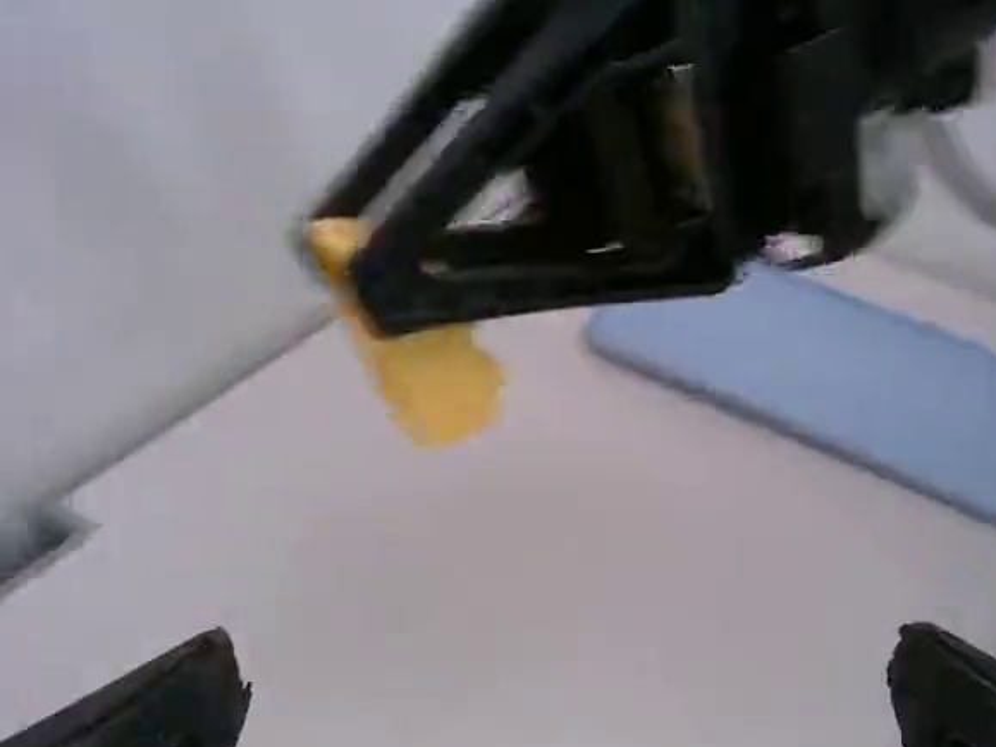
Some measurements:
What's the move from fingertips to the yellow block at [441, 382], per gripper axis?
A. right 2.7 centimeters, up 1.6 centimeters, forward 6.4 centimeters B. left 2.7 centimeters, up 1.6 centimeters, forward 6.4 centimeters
B
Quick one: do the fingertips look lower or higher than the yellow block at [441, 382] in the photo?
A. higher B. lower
B
